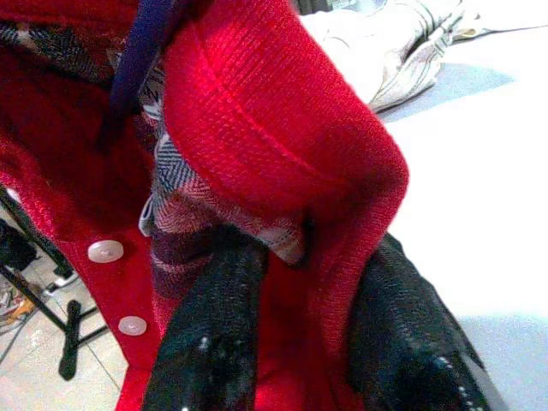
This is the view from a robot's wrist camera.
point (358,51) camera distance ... 0.317 metres
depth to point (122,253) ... 0.116 metres
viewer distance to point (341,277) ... 0.069 metres
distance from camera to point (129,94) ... 0.084 metres
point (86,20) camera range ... 0.071 metres
